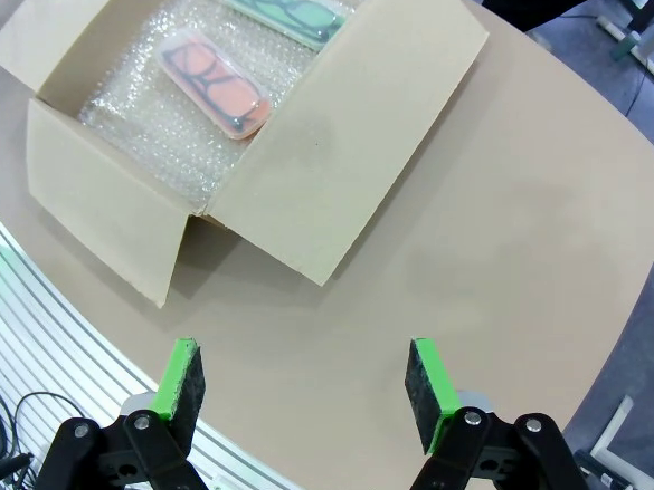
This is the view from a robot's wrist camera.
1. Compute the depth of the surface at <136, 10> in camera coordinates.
39.9 cm
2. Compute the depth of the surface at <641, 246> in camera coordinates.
39.7 cm
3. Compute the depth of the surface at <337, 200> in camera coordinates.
36.6 cm
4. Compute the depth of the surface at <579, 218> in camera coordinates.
40.3 cm
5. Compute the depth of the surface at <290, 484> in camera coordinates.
53.0 cm
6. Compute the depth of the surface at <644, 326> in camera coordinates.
120.1 cm
